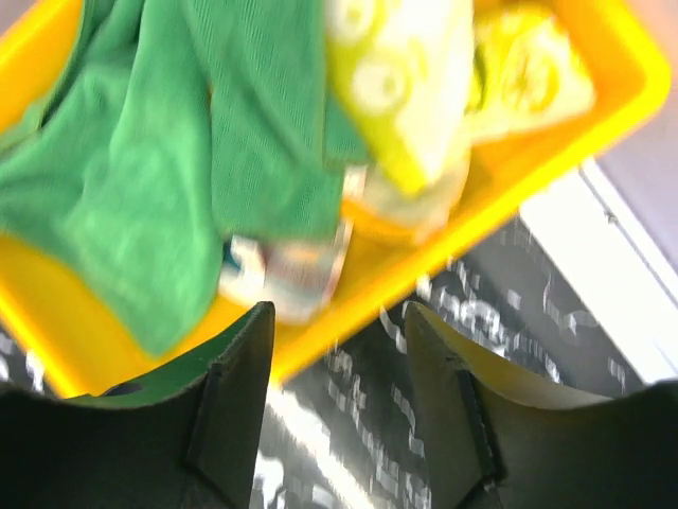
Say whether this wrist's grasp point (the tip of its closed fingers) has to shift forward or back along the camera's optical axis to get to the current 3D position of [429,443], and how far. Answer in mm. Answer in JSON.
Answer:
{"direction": "back", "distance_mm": 38}

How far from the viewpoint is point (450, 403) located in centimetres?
8.9

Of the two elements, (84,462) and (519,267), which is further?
(519,267)

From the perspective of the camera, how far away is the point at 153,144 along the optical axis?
0.24 meters

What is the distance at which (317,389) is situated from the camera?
29.6 cm

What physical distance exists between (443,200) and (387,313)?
9.4cm

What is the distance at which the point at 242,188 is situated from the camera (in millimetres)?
233

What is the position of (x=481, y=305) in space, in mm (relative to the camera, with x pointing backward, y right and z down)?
(-280, 93, 32)

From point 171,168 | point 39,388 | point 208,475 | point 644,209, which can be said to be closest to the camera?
point 208,475

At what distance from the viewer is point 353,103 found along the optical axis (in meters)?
0.20

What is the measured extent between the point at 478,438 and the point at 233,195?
19.9 centimetres

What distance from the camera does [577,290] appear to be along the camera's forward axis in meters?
0.27

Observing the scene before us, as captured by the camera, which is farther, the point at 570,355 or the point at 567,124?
the point at 570,355

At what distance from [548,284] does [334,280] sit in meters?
0.14

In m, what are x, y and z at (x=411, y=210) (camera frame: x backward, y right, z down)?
(-0.236, 0.039, -0.028)

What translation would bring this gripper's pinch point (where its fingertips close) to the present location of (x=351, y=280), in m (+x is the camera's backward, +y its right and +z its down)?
(-0.120, 0.007, -0.006)

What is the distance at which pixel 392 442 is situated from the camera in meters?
0.29

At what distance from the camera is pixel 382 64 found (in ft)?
0.63

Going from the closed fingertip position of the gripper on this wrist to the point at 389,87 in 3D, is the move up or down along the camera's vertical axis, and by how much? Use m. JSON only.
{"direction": "up", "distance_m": 0.101}

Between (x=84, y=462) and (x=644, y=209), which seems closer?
(x=84, y=462)

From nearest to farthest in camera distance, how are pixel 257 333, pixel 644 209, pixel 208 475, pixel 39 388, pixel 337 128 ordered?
pixel 208 475
pixel 257 333
pixel 337 128
pixel 644 209
pixel 39 388

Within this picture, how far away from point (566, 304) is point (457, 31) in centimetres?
18.5

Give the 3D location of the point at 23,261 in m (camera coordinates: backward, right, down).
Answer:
(-0.265, -0.207, 0.001)

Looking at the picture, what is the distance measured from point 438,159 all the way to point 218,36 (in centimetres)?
12.3

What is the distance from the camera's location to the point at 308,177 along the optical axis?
22.9 centimetres

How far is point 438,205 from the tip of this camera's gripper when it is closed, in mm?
108

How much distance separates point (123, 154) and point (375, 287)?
0.17 meters
